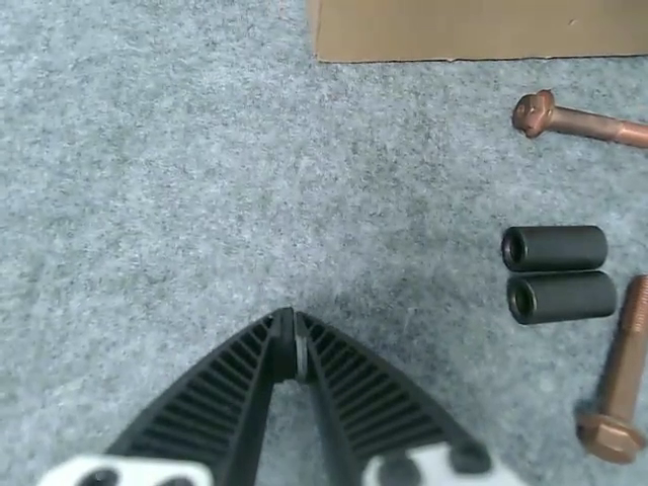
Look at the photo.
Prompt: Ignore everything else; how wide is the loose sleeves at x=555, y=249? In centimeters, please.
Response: 1.7 cm

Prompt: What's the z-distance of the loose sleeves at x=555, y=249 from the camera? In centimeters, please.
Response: 17.3 cm

